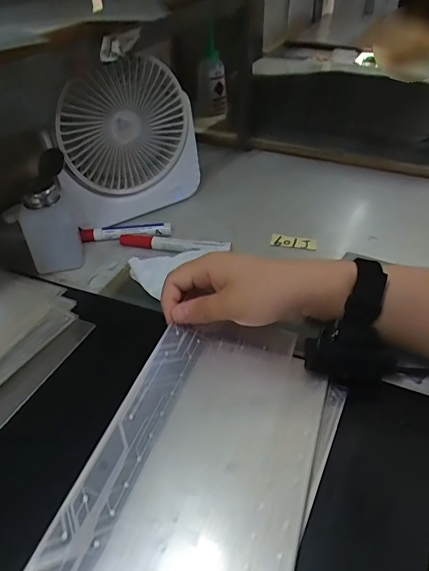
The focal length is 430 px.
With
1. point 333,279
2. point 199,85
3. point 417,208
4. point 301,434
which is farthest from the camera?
point 199,85

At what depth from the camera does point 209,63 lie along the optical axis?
2.722 ft

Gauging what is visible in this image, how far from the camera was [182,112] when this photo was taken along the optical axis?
55.5 centimetres

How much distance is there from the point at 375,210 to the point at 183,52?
0.478m

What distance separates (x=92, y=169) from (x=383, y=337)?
16.20 inches

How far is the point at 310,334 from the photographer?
0.421m

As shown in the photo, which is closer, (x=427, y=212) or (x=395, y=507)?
(x=395, y=507)

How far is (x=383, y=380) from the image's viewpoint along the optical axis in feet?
1.228

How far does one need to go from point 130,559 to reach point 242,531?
0.071 meters

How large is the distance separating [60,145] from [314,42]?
1.572 metres

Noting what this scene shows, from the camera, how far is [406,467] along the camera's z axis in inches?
12.47

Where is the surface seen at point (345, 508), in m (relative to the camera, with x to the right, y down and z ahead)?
(0.092, 0.156, 0.303)

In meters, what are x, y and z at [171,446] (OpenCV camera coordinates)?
(-0.031, 0.117, 0.315)

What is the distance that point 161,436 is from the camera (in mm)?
318

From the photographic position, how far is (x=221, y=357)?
37.8 centimetres

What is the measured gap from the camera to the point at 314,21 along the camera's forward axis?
1.575m

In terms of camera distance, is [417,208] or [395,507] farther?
[417,208]

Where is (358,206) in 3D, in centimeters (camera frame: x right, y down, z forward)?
(24.7, -13.5, 74.2)

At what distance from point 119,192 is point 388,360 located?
384 millimetres

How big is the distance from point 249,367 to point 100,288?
0.685ft

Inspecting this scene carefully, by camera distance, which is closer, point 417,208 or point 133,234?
point 133,234

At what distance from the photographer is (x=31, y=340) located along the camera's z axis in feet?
1.294

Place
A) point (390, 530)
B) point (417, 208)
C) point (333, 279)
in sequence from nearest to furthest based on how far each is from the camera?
point (390, 530), point (333, 279), point (417, 208)
